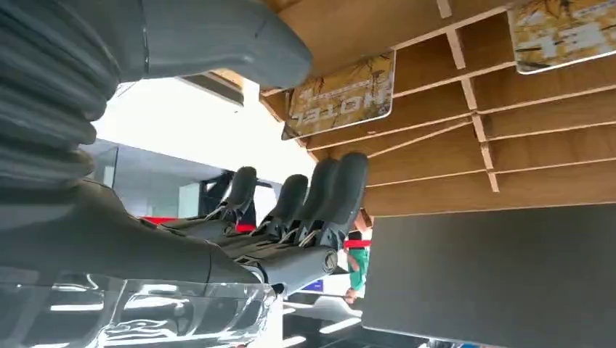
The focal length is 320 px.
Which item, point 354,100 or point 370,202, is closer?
point 354,100

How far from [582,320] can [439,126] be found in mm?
166

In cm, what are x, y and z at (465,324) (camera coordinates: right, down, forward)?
(12.2, 11.5, 24.2)

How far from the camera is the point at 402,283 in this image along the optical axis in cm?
28.4

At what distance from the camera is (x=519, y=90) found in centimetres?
15.2

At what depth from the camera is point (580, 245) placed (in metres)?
0.219

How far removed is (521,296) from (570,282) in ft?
0.103

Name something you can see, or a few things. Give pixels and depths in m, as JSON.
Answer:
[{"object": "yellow hotel card", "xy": [341, 95], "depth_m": 0.143}]

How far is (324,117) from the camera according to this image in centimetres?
14.3

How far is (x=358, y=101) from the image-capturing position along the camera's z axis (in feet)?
0.444

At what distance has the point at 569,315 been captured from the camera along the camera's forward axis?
0.209m

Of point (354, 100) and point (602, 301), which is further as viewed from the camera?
point (602, 301)

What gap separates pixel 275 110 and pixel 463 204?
0.147 meters

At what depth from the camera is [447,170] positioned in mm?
205

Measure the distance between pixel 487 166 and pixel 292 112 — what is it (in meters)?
0.124

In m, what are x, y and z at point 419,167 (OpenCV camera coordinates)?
(0.076, -0.006, 0.214)

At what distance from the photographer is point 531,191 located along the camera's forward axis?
0.205 meters
